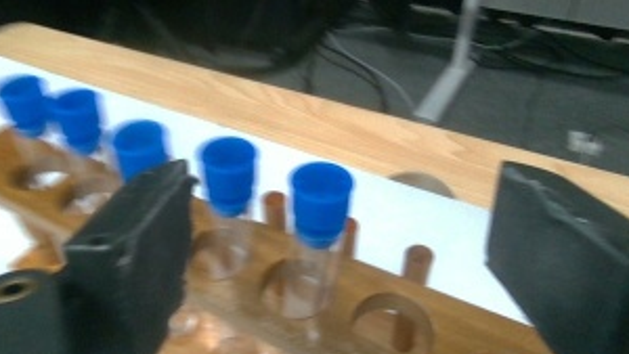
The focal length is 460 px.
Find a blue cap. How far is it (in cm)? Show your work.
Location: (321, 183)
Edges: (322, 162), (322, 248)
Span in pixels = 248 - 162 = 86 px
Actual span ≈ 2.3 cm
Depth = focal length * actual span / span in pixels = 460 * 2.3 / 86 = 12.3 cm
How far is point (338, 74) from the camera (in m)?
1.667
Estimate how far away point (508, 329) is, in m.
0.125
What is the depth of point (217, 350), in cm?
19.9
